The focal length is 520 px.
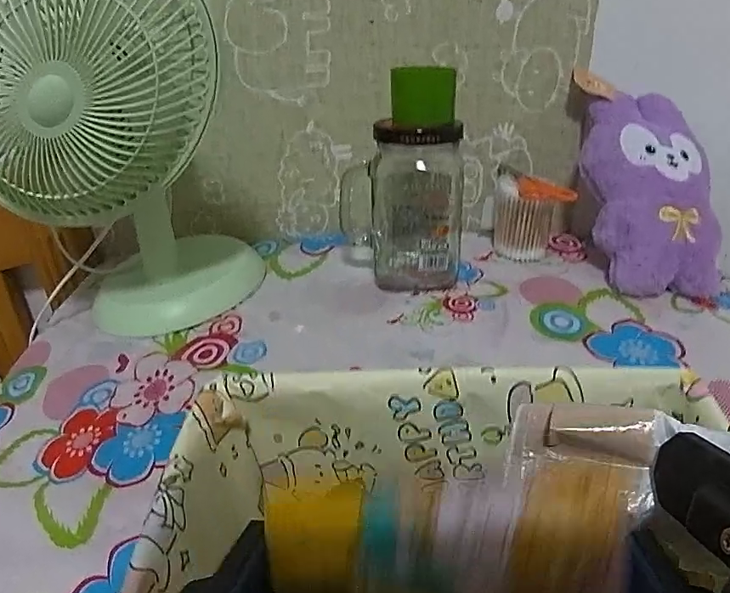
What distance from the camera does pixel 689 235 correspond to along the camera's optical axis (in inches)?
16.09

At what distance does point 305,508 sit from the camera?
9.0cm

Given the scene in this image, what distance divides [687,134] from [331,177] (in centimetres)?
37.6

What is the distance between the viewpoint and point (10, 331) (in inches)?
23.74

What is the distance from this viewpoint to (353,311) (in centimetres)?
43.0

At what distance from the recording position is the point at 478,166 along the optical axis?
54.2cm

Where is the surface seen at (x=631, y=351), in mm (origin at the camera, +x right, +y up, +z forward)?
(200, -37, 357)

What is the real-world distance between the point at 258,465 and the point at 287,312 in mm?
238

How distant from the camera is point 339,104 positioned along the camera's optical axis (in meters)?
0.517

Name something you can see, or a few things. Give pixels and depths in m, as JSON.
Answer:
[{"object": "colourful tissue pack", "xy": [449, 587], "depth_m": 0.085}]

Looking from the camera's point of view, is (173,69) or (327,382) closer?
(327,382)

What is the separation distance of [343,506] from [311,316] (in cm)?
34.1

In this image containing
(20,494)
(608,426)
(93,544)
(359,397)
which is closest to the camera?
(608,426)

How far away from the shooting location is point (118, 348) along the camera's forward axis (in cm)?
40.8

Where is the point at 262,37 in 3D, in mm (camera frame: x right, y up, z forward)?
(-112, 267, 483)

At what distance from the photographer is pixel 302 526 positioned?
0.289ft

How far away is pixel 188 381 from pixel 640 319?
36.4cm

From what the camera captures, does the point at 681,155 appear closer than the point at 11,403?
No
